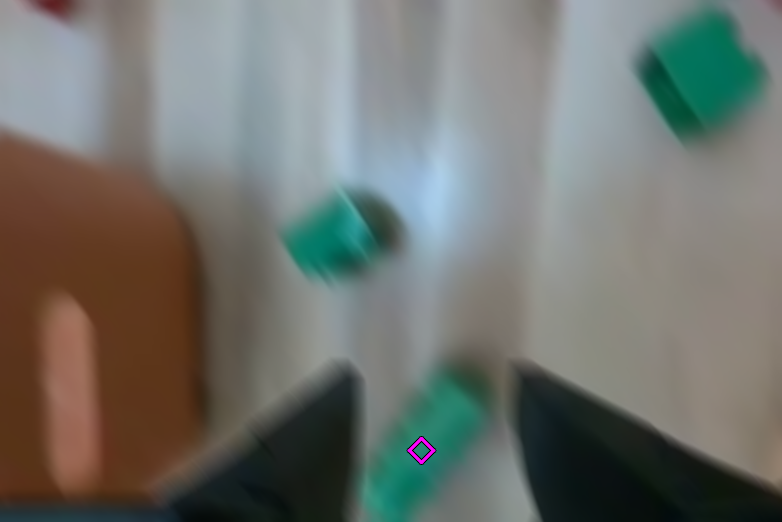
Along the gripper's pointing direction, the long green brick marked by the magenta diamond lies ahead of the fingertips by 8.1 cm.
